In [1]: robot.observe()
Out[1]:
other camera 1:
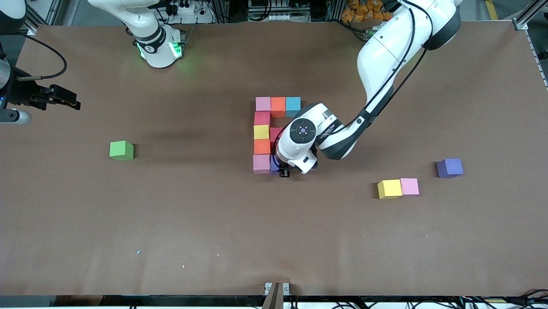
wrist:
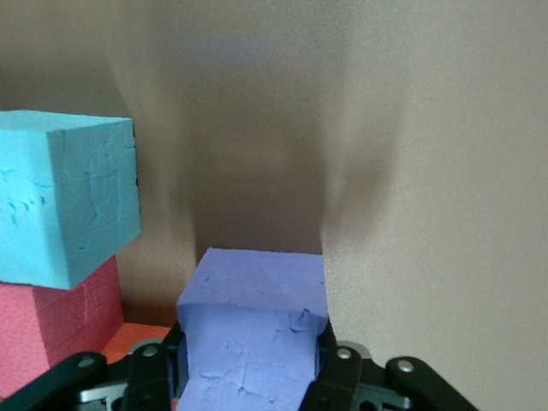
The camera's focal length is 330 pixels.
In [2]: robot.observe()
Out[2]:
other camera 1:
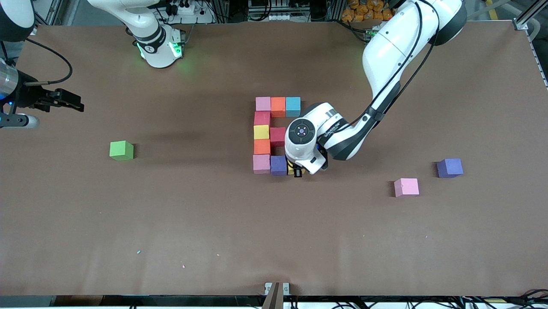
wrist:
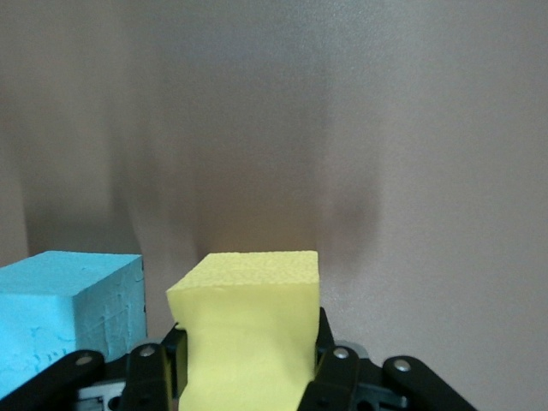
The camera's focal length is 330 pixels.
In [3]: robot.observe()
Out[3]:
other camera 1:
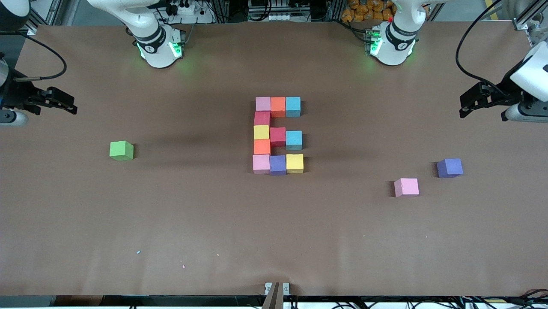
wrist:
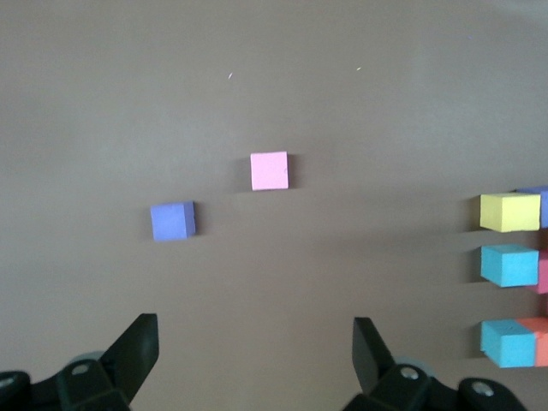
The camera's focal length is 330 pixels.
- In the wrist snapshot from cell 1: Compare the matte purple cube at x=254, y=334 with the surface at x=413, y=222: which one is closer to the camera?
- the matte purple cube at x=254, y=334
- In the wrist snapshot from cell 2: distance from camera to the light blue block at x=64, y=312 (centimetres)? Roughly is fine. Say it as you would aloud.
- thirteen centimetres
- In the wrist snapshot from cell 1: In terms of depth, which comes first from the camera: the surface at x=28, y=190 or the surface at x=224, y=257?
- the surface at x=28, y=190
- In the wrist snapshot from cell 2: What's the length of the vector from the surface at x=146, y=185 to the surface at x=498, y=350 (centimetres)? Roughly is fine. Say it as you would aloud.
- twenty-one centimetres
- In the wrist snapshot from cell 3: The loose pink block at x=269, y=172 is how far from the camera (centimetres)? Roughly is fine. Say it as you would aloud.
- fifty-five centimetres
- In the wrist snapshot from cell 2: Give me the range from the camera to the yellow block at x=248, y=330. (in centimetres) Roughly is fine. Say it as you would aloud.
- twelve centimetres
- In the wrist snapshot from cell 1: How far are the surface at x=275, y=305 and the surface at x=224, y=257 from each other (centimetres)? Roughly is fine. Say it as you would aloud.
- five centimetres
